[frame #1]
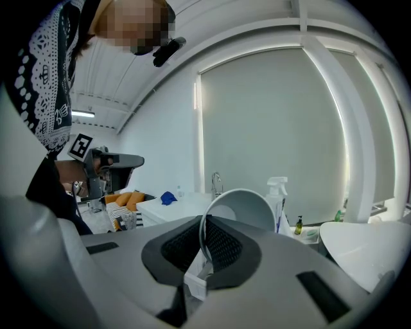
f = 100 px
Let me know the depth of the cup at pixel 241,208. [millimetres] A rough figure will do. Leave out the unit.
125

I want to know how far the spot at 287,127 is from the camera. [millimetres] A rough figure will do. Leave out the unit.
691

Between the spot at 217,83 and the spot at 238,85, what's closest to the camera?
spot at 238,85

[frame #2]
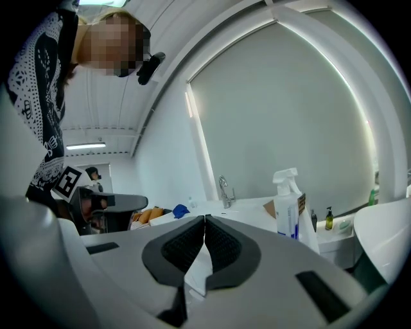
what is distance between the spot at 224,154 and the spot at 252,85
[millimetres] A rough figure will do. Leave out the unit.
744

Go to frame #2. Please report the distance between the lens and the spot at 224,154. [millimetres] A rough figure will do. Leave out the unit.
977

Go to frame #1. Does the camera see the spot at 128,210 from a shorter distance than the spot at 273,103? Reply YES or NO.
NO

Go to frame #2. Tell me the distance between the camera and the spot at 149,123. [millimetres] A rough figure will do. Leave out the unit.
2067

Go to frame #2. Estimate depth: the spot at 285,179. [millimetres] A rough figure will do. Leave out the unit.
178

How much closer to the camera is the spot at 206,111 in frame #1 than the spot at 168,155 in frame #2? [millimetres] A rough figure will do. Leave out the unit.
286

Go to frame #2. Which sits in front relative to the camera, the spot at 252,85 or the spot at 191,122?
spot at 252,85

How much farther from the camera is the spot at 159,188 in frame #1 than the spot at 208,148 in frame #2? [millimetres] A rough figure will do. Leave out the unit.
259

